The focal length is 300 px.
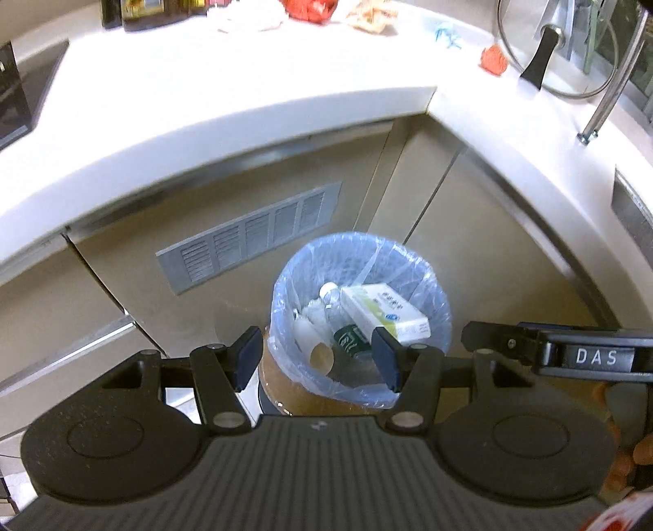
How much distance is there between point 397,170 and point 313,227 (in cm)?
14.7

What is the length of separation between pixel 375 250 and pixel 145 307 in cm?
32.9

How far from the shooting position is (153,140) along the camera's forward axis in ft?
0.517

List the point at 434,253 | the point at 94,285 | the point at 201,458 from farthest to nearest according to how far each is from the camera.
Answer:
the point at 434,253, the point at 94,285, the point at 201,458

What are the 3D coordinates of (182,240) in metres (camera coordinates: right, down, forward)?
(-0.131, -0.016, 0.272)

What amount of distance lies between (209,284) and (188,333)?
0.116 metres

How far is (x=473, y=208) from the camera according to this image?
332 mm

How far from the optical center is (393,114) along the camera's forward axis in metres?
0.277

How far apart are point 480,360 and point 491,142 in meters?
0.256

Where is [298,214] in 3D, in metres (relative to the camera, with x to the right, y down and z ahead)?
(-0.025, -0.052, 0.361)

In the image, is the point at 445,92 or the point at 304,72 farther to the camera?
the point at 445,92

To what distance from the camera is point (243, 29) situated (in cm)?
30.5

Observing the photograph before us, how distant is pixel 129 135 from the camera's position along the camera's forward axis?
0.154m

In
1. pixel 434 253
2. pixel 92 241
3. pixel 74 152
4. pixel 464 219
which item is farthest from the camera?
pixel 434 253

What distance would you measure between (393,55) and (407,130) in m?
0.101

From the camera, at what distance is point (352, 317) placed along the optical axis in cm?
39.8

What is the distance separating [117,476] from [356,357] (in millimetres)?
346

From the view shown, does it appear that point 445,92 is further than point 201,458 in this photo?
Yes

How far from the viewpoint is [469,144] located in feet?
0.912

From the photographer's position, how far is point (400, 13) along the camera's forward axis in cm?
38.8

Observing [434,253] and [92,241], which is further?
[434,253]

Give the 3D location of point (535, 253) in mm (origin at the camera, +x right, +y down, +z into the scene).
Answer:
(242, -5, 277)

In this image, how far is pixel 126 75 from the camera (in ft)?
0.678
